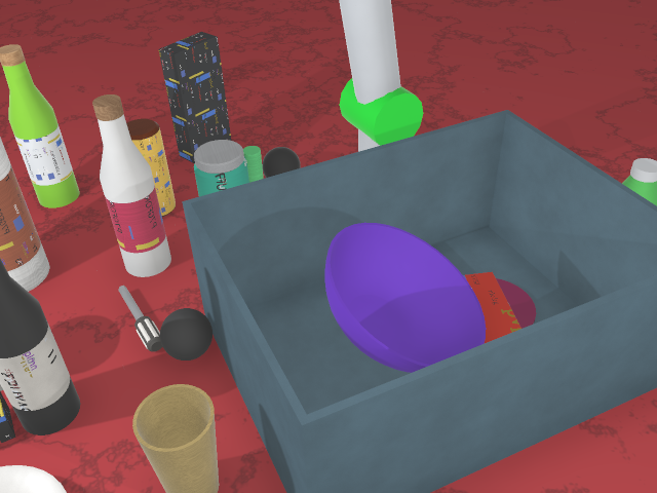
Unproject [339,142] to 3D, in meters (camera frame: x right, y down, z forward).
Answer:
(0.018, -0.170, 1.078)

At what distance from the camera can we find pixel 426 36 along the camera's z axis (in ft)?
4.62

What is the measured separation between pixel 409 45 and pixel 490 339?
2.953ft

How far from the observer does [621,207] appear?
2.180ft

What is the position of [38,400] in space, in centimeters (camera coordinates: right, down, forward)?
(-27.6, 14.6, 61.6)

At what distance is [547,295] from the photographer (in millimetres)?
783

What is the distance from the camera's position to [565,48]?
1335mm

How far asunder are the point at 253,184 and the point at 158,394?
239mm

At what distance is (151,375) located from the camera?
2.313 ft

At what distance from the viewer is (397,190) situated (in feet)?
2.55

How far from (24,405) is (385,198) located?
1.451 feet

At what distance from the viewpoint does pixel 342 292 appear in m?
0.64

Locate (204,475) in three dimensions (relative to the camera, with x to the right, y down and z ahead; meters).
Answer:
(-0.105, 0.193, 0.554)

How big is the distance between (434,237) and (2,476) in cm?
55.4

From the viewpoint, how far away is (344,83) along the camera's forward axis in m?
1.25

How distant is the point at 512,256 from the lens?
839mm

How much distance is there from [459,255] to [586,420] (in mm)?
263
